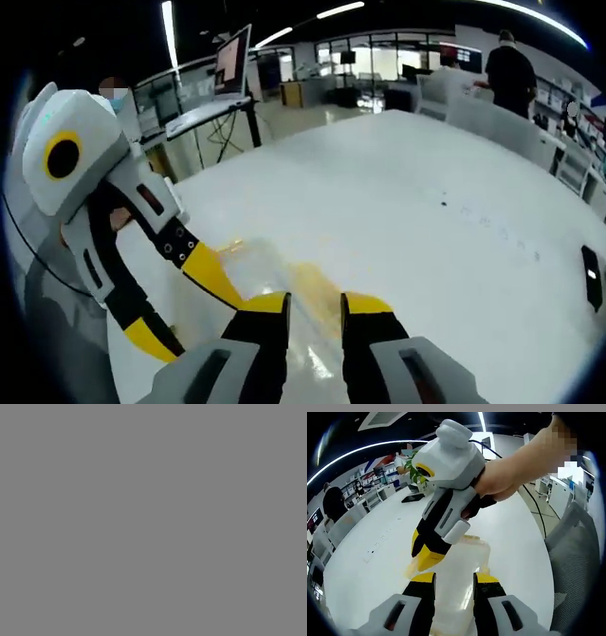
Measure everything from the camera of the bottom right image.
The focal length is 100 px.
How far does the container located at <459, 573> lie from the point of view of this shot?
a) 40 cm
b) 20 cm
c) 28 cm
b
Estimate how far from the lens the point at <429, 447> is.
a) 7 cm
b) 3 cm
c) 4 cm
a
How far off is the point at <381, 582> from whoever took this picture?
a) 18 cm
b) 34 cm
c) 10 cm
a
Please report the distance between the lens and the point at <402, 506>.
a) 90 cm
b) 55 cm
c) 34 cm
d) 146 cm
b
